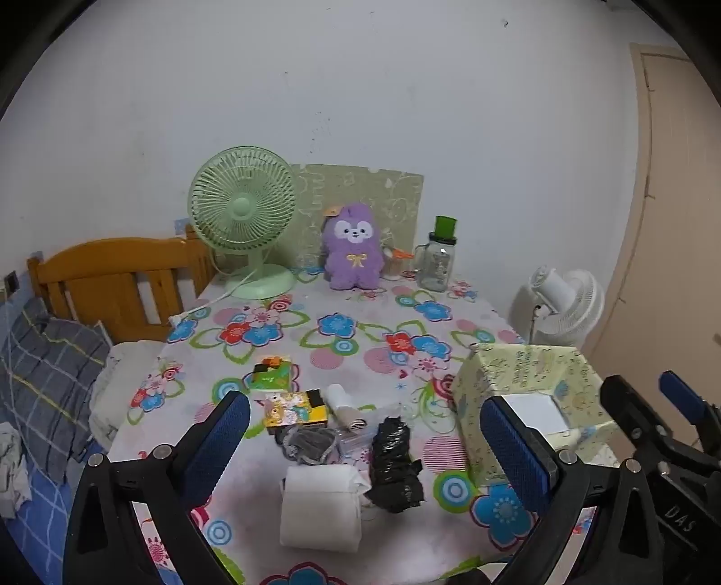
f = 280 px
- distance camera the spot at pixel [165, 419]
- 27.6 centimeters
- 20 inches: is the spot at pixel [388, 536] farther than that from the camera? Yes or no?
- no
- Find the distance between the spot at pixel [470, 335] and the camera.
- 52.2 centimeters
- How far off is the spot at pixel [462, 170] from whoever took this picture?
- 66.8 centimeters
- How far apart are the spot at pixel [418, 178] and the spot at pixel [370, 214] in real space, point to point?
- 17.0 centimeters
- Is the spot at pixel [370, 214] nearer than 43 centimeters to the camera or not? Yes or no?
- no
